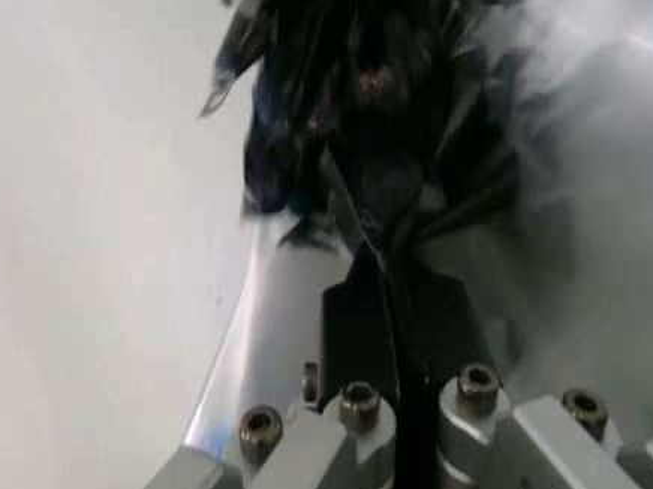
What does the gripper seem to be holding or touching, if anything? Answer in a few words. Crumpled, shiny black material
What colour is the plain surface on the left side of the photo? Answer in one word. White
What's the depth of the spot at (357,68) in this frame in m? About 0.118 metres
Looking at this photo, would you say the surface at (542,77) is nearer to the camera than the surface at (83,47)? Yep
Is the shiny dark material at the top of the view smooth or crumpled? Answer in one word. Crumpled
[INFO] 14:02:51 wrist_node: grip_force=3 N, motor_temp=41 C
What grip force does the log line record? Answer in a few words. 3 N
